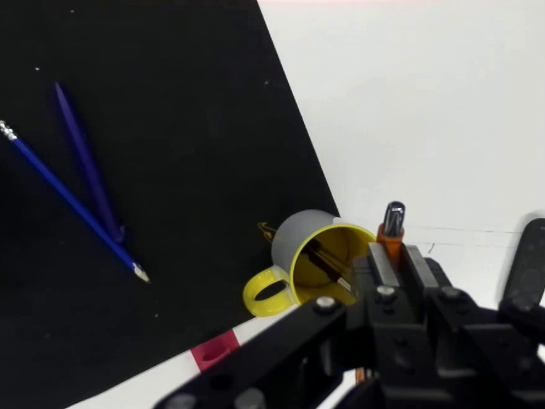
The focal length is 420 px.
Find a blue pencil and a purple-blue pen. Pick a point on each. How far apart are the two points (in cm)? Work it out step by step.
Blue pencil: pixel (123, 255), depth ~ 37.2 cm
Purple-blue pen: pixel (115, 229), depth ~ 36.5 cm
Gap in the image plane ~ 2.3 cm
Depth gap = 37.2 - 36.5 = 0.7 cm
Total distance = sqrt(gap in the image plane**2 + depth gap**2) = sqrt(2.3**2 + 0.7**2) = 2.4 cm
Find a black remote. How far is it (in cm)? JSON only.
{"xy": [535, 254], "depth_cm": 48.3}
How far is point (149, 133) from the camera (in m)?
0.373
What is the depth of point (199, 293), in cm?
40.2
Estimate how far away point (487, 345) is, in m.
0.096
